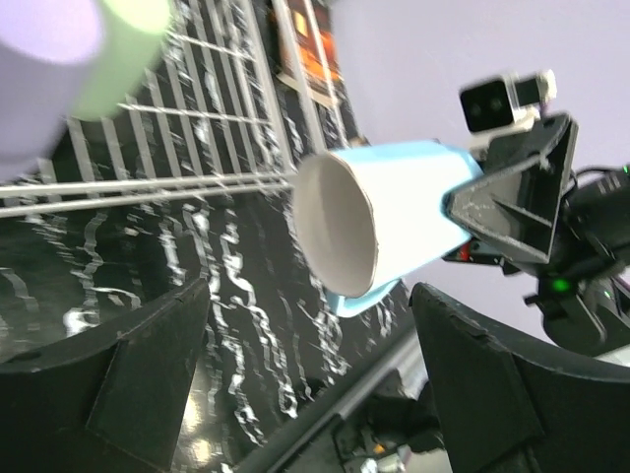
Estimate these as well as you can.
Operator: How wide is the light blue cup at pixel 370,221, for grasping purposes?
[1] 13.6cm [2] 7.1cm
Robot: 2
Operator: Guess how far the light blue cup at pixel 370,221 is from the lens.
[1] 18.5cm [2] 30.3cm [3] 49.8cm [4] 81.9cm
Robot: 1
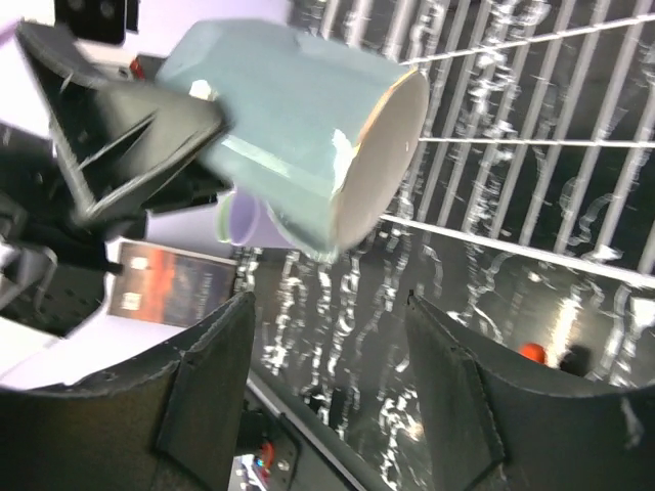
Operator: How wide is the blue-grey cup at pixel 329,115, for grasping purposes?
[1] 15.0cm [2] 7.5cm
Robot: 2
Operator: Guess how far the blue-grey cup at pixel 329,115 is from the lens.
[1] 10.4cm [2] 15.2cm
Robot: 2
